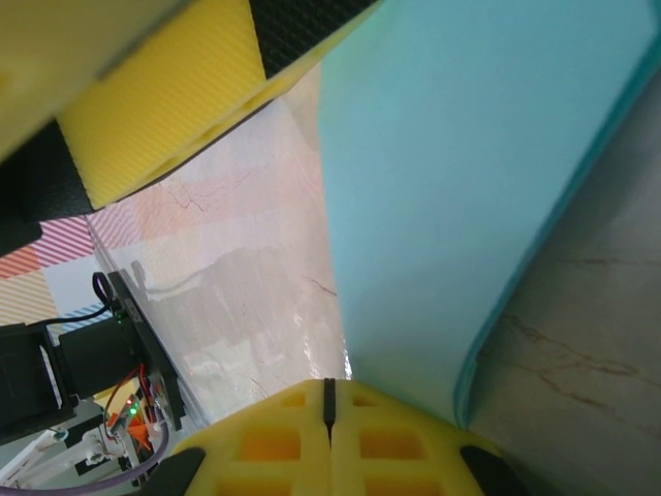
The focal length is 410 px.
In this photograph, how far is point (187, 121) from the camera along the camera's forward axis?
0.062 meters

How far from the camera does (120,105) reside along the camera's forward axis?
0.062 m

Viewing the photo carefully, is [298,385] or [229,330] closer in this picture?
[298,385]

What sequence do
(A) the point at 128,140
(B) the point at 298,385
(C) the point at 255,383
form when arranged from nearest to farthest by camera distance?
(A) the point at 128,140 < (B) the point at 298,385 < (C) the point at 255,383

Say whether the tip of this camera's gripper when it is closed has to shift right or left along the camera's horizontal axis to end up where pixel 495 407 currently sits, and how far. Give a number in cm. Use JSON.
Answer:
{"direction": "right", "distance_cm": 2.4}

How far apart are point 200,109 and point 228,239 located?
75 mm

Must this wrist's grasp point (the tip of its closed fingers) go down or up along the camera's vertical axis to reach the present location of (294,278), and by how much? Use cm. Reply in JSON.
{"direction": "up", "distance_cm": 2.8}

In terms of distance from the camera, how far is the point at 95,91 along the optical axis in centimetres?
6.2

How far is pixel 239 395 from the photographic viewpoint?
0.177m

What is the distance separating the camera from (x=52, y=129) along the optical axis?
0.066m

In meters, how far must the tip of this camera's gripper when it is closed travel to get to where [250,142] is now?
0.065

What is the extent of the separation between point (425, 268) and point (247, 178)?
61mm

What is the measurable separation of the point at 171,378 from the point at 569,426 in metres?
0.314

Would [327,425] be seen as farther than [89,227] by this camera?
No

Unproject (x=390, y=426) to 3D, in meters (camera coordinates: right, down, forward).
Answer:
(0.011, 0.030, 0.069)

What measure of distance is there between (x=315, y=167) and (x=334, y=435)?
4.9 centimetres

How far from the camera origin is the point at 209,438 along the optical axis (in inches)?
2.55

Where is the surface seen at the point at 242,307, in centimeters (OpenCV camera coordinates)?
(-2.9, 2.0, 14.0)

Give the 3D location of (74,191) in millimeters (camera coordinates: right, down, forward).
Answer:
(-44, -10, 70)

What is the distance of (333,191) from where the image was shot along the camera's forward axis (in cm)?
7.6

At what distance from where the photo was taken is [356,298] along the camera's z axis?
0.259 ft

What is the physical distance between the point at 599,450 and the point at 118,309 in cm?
44.1

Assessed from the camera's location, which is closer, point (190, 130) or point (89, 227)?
point (190, 130)

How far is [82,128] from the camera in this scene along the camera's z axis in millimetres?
65

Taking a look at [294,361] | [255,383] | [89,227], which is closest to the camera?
[294,361]

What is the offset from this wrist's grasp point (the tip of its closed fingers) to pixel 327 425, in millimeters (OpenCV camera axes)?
(-1, -5, -24)
